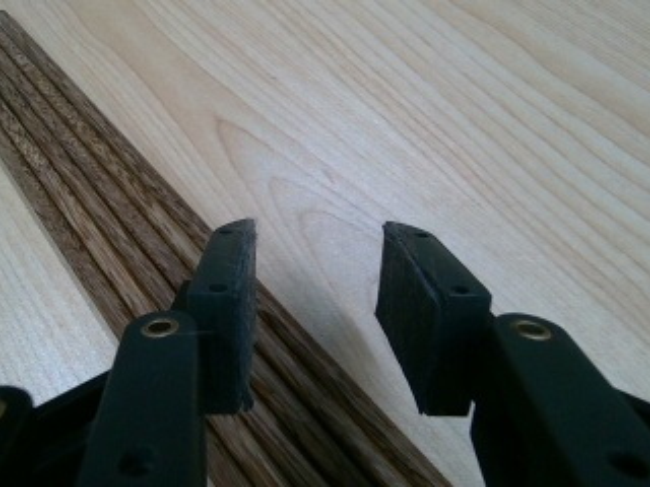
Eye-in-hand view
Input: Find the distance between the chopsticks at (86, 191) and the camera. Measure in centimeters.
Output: 13.1 cm
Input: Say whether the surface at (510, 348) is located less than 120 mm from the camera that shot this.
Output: yes
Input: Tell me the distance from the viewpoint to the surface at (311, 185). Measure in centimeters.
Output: 14.2 cm
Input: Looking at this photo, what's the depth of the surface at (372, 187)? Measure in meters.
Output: 0.143 m
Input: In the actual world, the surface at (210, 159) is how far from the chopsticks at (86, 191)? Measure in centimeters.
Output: 4.0 cm
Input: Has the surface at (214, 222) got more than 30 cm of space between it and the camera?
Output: no
